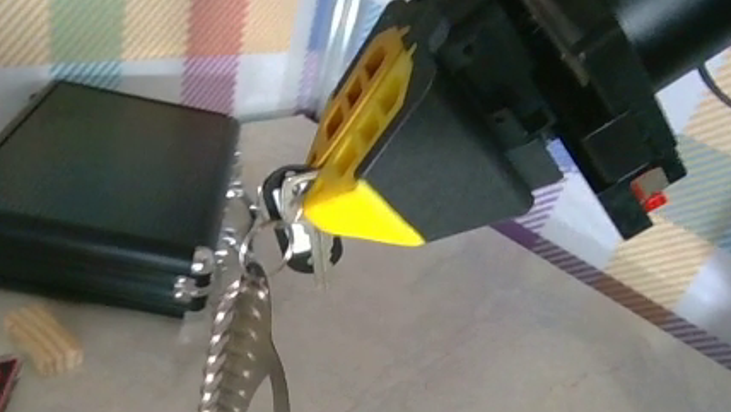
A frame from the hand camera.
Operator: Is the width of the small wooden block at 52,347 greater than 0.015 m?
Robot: Yes
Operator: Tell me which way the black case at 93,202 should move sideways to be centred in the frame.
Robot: Right
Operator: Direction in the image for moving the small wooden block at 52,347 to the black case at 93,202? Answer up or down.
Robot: Up
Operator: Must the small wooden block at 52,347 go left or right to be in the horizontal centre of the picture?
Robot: Right
